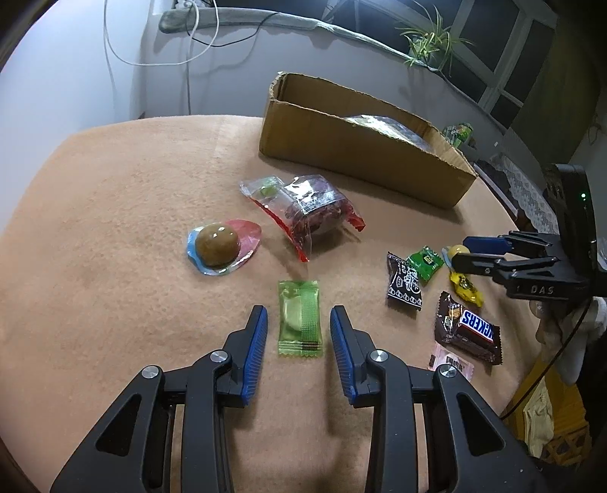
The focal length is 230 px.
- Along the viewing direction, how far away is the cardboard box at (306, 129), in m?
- ~0.188m.
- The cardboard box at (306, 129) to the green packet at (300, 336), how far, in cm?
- ~16.9cm.
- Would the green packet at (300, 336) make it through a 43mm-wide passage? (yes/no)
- Yes.
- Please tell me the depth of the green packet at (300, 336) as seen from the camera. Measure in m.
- ~0.121m.
